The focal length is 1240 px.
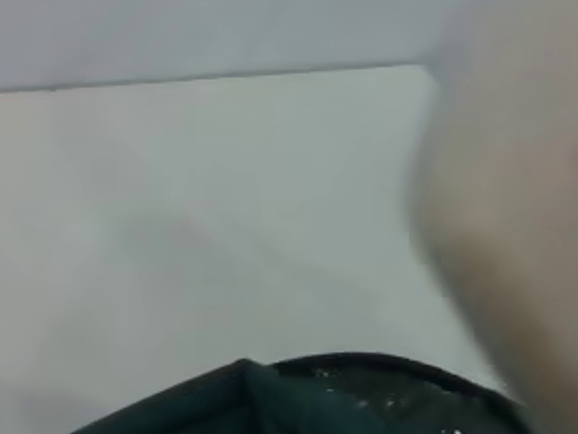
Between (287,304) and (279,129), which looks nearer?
(287,304)

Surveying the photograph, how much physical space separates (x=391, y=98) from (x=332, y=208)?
0.558 feet

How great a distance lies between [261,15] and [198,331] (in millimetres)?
203

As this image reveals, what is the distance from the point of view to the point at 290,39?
708 mm

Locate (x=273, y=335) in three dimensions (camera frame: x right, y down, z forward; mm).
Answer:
(-7, 54, 561)

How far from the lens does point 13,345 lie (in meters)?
0.460

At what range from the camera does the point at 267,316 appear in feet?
1.863

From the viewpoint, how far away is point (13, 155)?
1.769 ft

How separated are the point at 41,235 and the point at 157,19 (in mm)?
137

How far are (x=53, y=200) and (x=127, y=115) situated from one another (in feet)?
0.312

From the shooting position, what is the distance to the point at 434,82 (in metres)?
0.884

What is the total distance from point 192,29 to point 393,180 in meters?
0.176

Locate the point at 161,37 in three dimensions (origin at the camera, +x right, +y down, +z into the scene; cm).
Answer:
(-6.2, -8.7, 61.1)

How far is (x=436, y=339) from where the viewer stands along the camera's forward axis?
25.28 inches

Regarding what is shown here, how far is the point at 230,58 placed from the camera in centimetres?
68.2

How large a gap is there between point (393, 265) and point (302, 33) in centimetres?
14.5

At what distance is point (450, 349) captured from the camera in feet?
2.113

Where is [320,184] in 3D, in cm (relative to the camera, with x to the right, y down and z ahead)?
(1.7, -1.8, 68.5)

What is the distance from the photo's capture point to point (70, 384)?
462 mm
